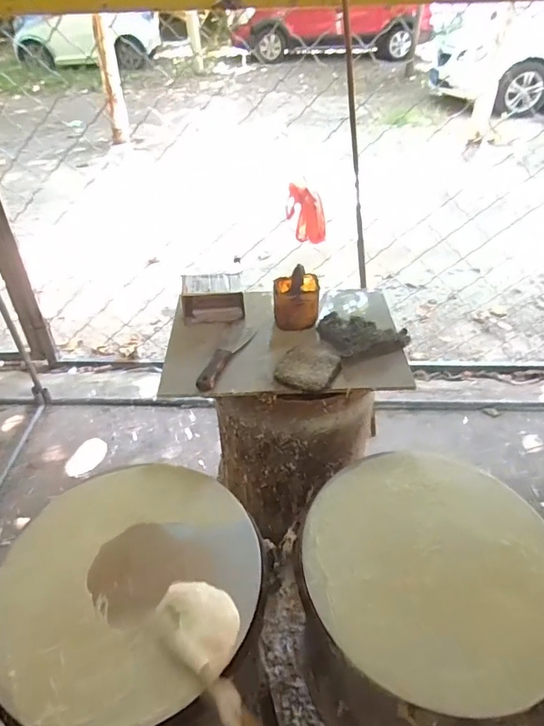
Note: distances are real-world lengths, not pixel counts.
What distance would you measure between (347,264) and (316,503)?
2.115 meters

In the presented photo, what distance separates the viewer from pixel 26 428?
2014 millimetres

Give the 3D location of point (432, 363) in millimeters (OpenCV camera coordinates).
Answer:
(850, 5, 2445)

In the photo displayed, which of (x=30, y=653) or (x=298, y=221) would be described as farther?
(x=298, y=221)

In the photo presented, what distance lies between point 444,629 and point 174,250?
7.942 ft

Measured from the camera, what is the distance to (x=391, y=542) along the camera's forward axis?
725 mm

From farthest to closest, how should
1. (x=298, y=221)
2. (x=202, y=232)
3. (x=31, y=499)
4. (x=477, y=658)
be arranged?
(x=202, y=232), (x=298, y=221), (x=31, y=499), (x=477, y=658)

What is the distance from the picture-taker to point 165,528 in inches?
29.09

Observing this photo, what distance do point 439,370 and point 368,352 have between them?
159.7 centimetres

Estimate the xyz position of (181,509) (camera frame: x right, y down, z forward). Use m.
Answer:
(-0.151, 0.243, 0.765)

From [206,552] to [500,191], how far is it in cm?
192.7

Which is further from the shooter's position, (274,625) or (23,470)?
(23,470)

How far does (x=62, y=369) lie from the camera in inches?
96.58

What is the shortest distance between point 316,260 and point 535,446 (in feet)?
3.991

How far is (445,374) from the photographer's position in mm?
2305

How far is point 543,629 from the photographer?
0.613 m

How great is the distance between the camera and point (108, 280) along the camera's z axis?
2.710 metres

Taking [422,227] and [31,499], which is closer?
[31,499]

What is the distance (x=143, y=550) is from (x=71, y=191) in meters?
2.060

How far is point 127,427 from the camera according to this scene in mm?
1978

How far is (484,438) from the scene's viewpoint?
1953mm

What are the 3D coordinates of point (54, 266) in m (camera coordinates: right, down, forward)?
(-1.205, -0.534, 2.560)

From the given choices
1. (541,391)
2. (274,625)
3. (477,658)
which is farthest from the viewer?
(541,391)
